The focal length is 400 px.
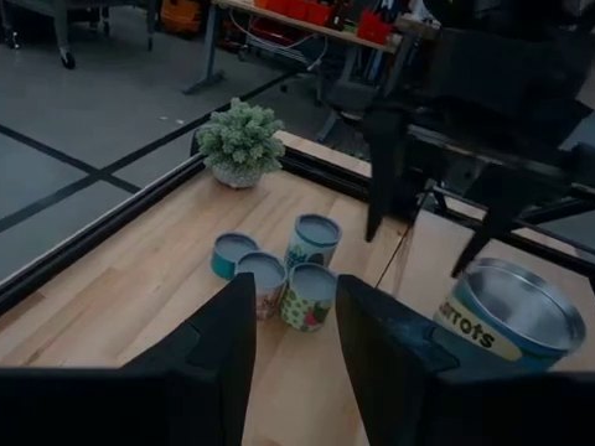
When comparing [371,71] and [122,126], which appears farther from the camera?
[371,71]

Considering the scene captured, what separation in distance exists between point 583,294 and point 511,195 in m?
0.287

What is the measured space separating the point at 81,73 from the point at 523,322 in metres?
3.891

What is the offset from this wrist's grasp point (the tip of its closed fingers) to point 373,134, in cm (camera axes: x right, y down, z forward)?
(4.7, -7.8, 15.6)

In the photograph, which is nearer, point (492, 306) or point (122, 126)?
point (492, 306)

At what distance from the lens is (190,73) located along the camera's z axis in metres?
3.890

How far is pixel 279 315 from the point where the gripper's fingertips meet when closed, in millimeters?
412

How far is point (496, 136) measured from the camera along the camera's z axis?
249mm

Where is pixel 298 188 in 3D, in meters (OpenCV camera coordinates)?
(-0.001, -0.067, 0.793)

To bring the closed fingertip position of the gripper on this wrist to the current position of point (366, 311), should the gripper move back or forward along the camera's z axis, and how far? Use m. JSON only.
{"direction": "back", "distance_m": 0.025}

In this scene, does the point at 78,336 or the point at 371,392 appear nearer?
the point at 371,392

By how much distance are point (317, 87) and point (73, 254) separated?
415.2 centimetres

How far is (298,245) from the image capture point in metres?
0.535

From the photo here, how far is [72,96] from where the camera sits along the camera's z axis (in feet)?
9.629

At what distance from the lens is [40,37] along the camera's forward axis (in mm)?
3560

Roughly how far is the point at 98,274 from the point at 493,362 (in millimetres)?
504

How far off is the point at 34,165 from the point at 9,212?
442 millimetres

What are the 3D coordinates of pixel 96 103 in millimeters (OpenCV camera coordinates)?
(-1532, -910, 2934)

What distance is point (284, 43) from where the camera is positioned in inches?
146.25

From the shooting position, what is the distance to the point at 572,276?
0.477 meters

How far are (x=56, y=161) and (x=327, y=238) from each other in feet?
7.411

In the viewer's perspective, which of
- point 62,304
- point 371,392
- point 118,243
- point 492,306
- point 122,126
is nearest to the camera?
point 371,392

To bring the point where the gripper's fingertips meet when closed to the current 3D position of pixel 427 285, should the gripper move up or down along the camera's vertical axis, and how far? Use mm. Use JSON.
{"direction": "down", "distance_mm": 40}

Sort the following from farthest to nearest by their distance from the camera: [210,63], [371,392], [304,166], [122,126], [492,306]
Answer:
1. [210,63]
2. [122,126]
3. [304,166]
4. [492,306]
5. [371,392]

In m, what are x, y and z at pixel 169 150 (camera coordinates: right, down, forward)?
(-0.869, -0.489, 2.653)

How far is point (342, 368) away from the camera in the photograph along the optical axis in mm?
469

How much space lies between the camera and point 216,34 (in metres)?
3.506
